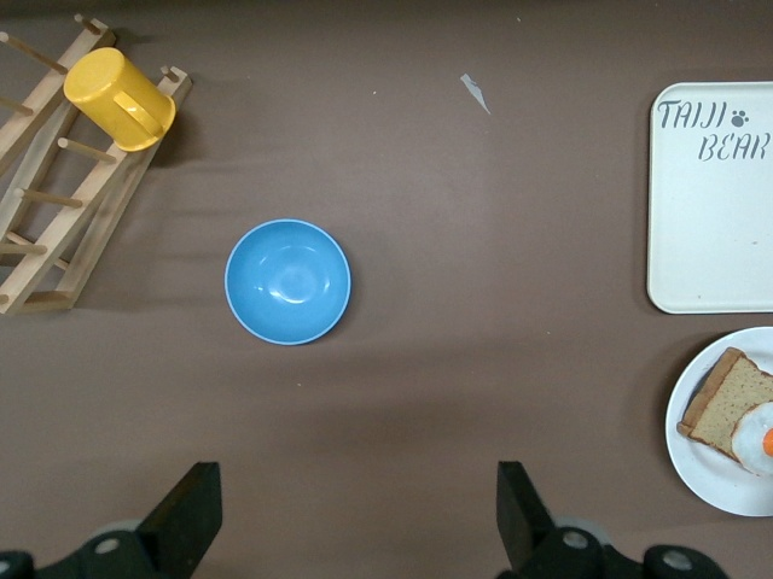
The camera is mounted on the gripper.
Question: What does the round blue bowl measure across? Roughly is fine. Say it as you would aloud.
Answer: Five inches.

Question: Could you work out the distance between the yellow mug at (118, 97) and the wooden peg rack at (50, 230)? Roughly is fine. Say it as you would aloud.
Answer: Six inches.

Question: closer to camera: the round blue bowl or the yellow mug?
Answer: The yellow mug.

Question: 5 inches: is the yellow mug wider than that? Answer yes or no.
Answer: No.

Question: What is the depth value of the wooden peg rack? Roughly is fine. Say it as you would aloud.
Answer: Nineteen inches.

